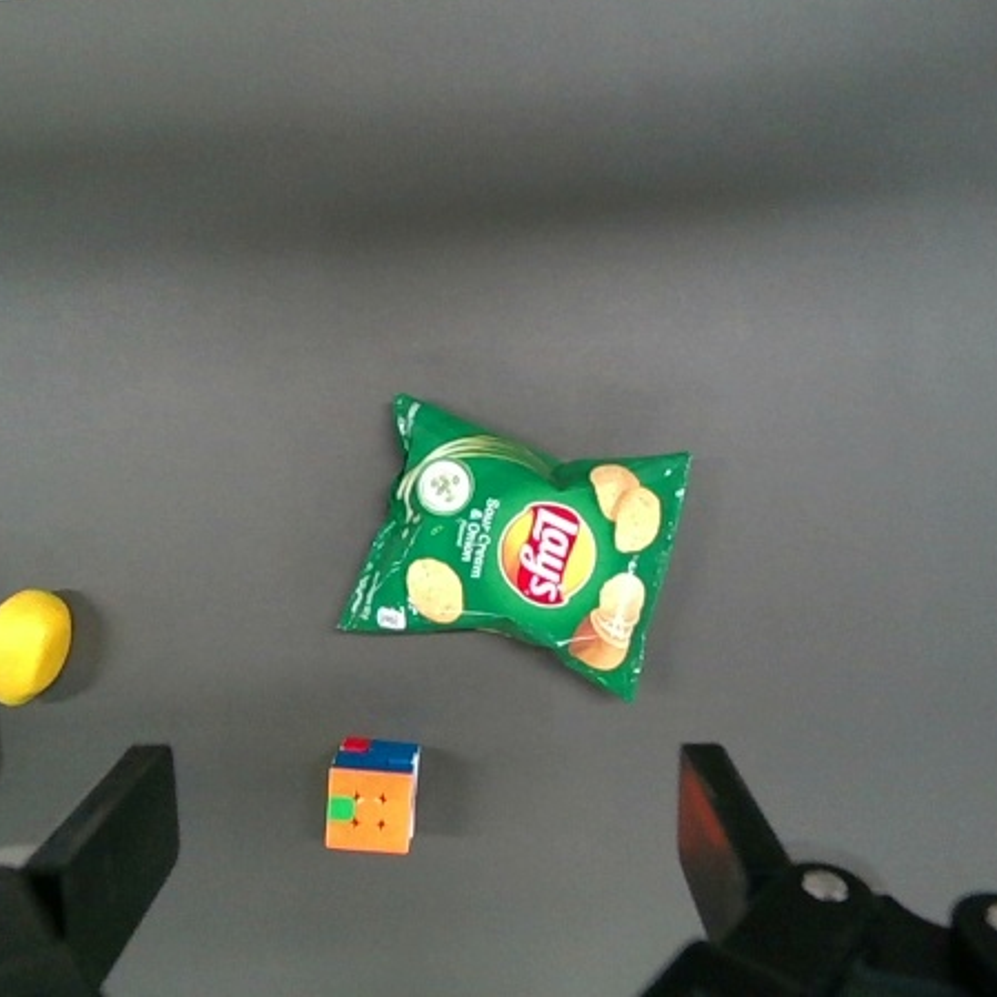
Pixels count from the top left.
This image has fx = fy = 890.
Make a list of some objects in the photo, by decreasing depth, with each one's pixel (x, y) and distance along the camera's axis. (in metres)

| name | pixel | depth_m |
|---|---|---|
| rubik's cube | [371, 782] | 0.563 |
| green chip bag | [482, 529] | 0.548 |

